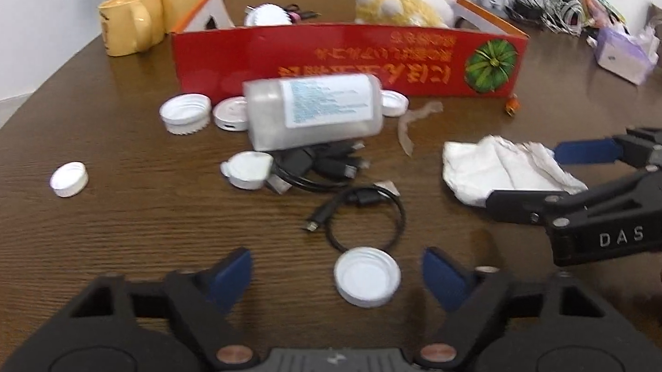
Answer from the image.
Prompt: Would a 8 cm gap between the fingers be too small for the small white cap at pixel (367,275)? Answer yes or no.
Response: no

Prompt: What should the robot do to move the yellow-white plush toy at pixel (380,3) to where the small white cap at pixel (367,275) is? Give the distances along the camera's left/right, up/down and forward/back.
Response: 2.5 cm to the left, 20.1 cm down, 13.6 cm back

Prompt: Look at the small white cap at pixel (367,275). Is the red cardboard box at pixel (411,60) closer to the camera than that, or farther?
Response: farther

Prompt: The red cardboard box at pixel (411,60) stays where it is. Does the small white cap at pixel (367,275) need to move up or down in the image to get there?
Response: up

